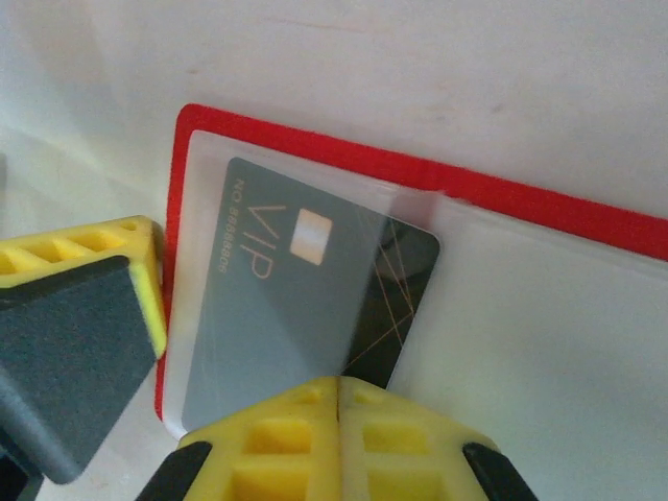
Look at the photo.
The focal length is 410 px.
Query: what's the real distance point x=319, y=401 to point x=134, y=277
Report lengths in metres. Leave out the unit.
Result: 0.053
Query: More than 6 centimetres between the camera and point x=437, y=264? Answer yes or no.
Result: Yes
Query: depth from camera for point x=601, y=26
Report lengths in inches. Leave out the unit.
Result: 2.7
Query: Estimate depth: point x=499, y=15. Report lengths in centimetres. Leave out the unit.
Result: 7.6
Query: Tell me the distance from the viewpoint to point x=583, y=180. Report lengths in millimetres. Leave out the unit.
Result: 73
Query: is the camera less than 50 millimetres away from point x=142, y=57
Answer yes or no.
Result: No
